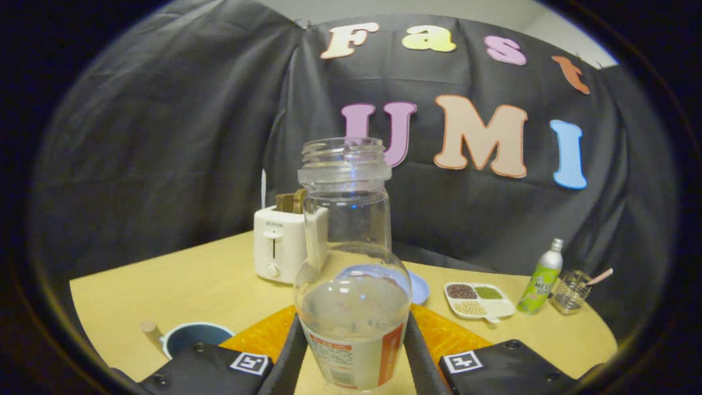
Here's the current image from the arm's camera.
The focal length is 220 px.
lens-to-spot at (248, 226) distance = 87.3 centimetres.
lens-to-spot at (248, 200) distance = 86.3 centimetres.
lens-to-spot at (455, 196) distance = 69.1 centimetres.
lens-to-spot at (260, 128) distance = 88.0 centimetres.
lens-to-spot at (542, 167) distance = 54.3 centimetres.
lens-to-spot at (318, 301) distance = 9.0 centimetres.
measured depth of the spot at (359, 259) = 9.2 centimetres.
